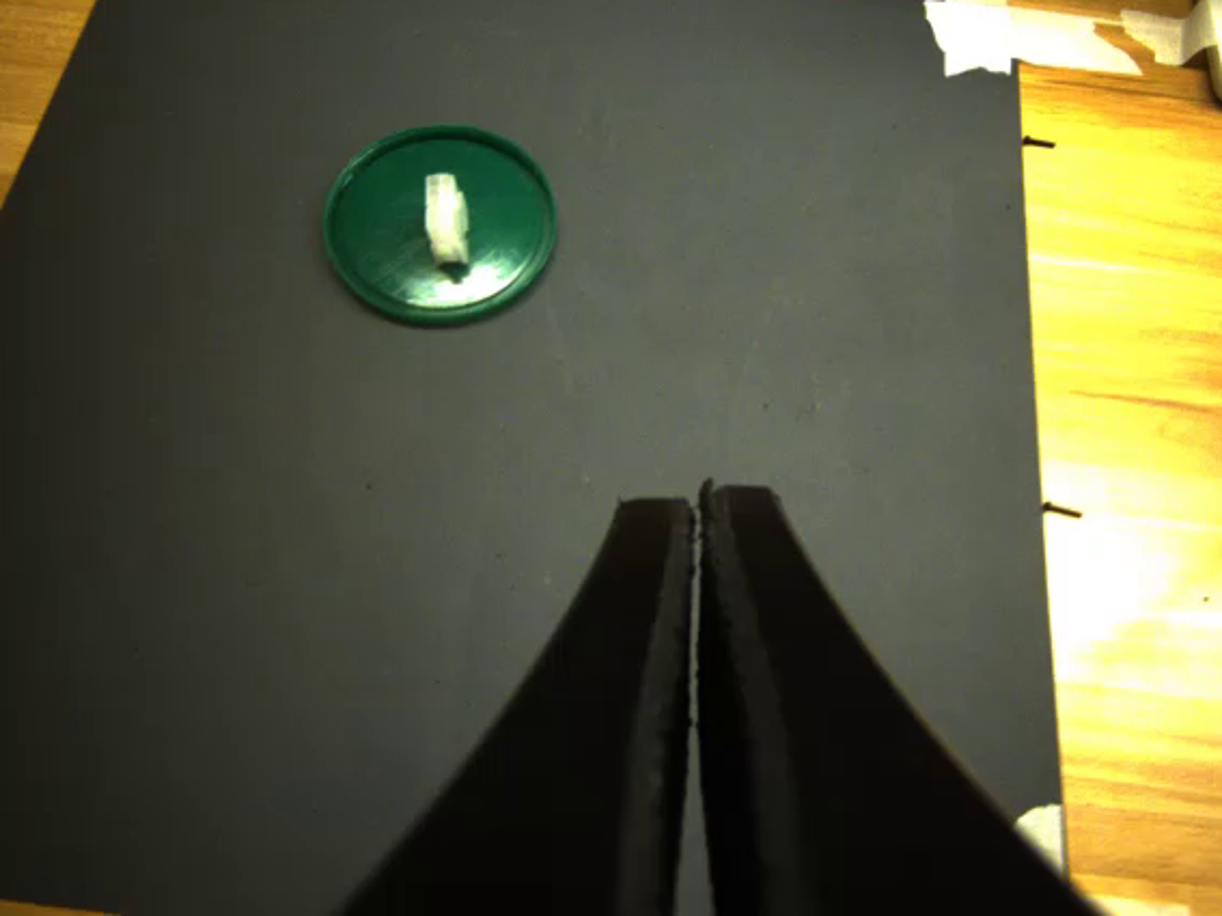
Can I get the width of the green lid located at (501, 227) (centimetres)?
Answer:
6.9
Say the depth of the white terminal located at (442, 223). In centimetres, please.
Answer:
37.5
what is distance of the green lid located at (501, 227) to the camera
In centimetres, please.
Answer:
40.1
